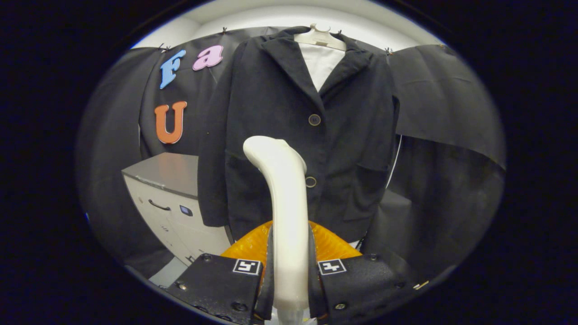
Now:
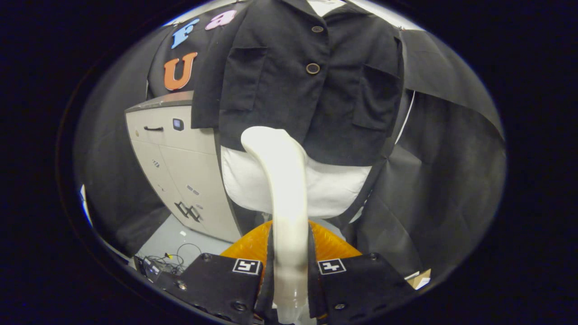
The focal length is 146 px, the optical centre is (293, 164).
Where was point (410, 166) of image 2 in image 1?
[400, 207]
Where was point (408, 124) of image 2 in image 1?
[397, 169]
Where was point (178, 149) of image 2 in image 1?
[186, 226]
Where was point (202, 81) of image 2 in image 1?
[205, 183]
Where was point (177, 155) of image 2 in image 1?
[186, 230]
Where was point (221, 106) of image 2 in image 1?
[230, 209]
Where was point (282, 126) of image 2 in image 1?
hidden
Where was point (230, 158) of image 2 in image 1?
hidden
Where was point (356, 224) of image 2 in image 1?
hidden
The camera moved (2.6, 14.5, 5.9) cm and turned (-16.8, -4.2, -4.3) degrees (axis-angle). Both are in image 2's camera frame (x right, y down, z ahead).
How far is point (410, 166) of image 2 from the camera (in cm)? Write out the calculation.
Same point in image 1: (400, 207)
Lens distortion: too large to triangulate
Depth by eye ≈ 63.3 cm
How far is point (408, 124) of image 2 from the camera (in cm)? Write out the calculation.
Same point in image 1: (397, 169)
Lens distortion: too large to triangulate
Depth by eye ≈ 63.0 cm
